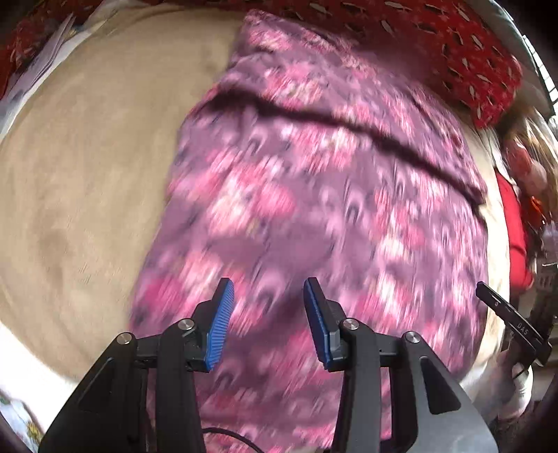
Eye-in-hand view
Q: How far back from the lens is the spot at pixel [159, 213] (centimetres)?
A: 12.6 centimetres.
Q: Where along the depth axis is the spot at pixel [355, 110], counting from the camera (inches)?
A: 6.9 inches.
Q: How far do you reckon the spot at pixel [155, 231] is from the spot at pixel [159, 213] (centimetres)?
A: 1.2 centimetres.
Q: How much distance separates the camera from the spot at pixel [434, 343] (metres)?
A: 0.150 metres.
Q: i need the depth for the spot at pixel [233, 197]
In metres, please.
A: 0.132 metres.
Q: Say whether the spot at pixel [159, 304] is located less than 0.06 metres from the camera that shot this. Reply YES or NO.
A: NO.
